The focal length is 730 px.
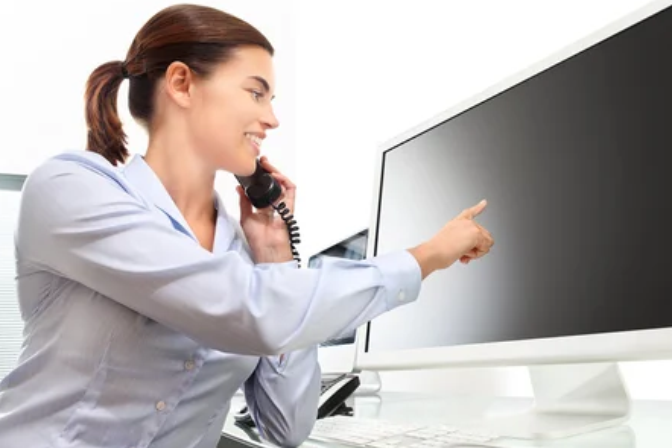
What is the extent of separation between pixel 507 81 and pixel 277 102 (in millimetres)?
2446

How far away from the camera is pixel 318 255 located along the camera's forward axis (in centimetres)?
230

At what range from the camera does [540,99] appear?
3.58 ft

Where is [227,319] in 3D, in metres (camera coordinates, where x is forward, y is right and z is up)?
(0.81, -0.12, -0.11)

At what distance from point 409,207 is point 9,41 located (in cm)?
237

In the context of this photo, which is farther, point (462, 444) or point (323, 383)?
point (323, 383)

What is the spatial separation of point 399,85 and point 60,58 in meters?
1.53

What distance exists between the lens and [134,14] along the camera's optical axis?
3315 millimetres

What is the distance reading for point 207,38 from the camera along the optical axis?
1.10m

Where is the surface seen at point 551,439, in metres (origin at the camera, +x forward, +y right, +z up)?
(0.95, 0.29, -0.29)

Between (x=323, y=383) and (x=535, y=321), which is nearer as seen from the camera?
(x=535, y=321)

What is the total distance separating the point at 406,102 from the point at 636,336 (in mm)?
1712

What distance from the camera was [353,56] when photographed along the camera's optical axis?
296cm

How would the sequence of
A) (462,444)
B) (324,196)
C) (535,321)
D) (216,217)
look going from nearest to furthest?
1. (462,444)
2. (535,321)
3. (216,217)
4. (324,196)

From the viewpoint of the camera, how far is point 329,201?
308 cm

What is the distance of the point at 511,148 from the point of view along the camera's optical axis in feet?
3.69

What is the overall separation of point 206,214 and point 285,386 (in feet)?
1.00

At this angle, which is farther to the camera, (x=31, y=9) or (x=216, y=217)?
(x=31, y=9)

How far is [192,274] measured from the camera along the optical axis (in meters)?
0.82

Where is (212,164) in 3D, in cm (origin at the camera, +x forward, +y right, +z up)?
(112, -19, 9)

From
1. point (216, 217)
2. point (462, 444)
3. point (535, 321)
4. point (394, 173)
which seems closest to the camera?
point (462, 444)

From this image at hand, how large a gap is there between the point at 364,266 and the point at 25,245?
0.43 m

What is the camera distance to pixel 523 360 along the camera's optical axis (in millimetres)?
989
